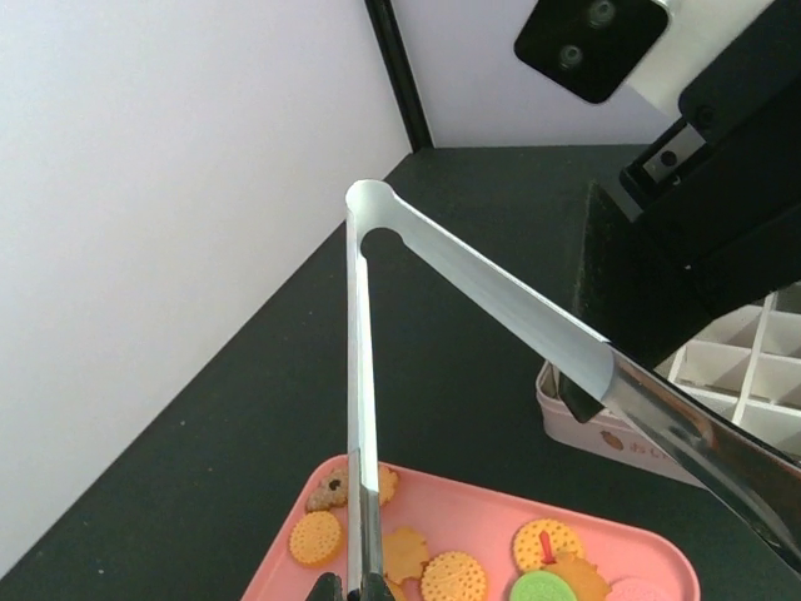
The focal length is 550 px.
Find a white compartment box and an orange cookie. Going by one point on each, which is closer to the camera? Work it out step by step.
White compartment box: at (755, 363), depth ≈ 38.6 cm
Orange cookie: at (316, 539), depth ≈ 45.1 cm
Compare the depths: 38.6 < 45.1
Closer: white compartment box
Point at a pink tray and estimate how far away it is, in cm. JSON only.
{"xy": [467, 518], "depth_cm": 42.7}
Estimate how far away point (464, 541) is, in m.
0.41
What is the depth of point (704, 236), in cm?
18.3
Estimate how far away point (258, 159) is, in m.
0.74
